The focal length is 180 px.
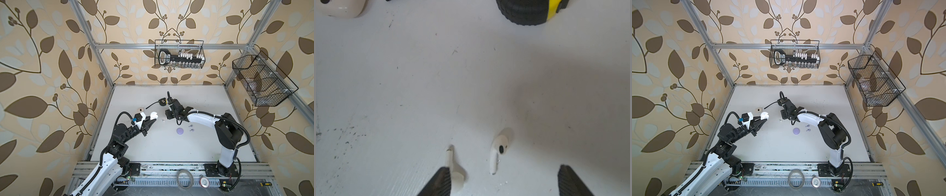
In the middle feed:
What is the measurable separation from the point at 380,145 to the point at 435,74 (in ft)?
0.267

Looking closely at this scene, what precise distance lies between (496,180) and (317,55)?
0.757 ft

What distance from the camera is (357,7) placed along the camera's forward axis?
0.706ft

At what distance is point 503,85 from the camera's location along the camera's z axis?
177mm

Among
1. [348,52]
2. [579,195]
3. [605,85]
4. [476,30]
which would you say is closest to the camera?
[579,195]

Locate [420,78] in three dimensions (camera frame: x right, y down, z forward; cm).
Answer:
(-5.1, -2.0, 20.0)

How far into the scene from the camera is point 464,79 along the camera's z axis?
188 millimetres

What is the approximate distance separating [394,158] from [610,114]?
20.4cm

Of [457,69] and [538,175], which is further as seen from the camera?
[457,69]

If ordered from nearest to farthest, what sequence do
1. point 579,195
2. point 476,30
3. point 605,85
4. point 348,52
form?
point 579,195 → point 605,85 → point 476,30 → point 348,52

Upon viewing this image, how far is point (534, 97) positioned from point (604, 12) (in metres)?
0.107

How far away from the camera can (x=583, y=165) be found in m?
0.154

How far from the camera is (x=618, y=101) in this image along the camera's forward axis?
0.489ft

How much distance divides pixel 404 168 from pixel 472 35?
13.5 cm

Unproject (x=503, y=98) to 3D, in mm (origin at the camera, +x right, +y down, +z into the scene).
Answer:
(31, 0, 176)

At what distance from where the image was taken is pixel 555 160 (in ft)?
0.526

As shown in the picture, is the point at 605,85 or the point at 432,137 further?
the point at 432,137

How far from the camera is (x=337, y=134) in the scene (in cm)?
21.7

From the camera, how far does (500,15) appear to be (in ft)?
0.603

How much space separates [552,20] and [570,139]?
4.28 inches

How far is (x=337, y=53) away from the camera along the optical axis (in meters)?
0.228

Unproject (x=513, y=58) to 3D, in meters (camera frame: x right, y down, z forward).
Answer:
(0.041, -0.037, 0.177)

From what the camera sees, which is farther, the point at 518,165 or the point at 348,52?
the point at 348,52
